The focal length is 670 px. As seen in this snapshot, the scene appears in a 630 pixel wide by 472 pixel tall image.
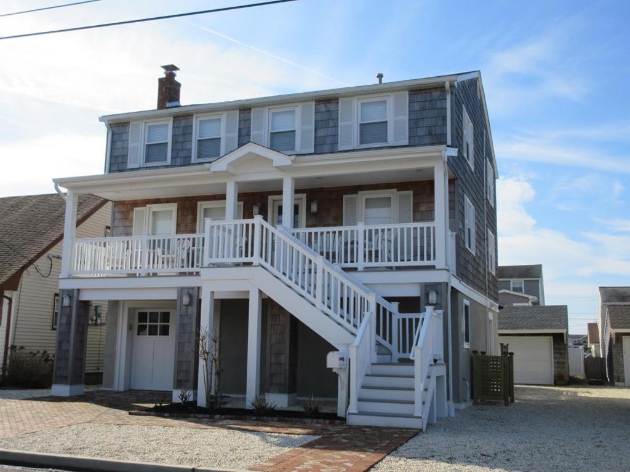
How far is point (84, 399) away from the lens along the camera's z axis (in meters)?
14.4

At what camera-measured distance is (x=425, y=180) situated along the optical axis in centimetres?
1537

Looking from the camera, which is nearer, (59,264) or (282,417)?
(282,417)

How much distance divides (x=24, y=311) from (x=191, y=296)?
8247 millimetres

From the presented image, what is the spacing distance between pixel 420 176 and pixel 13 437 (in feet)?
31.9

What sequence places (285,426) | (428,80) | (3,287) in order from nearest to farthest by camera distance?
1. (285,426)
2. (428,80)
3. (3,287)

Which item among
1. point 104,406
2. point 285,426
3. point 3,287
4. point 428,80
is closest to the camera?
point 285,426

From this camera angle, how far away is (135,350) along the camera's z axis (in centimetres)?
1770

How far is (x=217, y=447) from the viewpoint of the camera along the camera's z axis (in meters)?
8.44

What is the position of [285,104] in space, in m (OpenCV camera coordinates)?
(-0.75, -3.38, 17.08)

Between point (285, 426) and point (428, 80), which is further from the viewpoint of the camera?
point (428, 80)

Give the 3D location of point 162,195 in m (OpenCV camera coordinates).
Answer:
(-3.97, -1.05, 17.39)

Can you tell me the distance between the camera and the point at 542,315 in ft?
95.6

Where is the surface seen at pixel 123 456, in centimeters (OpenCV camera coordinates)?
(-228, 262, 792)

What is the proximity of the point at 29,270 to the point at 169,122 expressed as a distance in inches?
263

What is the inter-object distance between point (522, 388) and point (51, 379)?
52.3 ft

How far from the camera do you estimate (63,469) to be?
7.73 metres

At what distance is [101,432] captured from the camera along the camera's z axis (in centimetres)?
967

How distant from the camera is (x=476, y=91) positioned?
1978cm

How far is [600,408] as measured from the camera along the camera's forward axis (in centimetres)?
1552

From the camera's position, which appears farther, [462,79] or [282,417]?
[462,79]

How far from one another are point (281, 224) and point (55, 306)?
989 centimetres

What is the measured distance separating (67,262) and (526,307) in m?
22.1
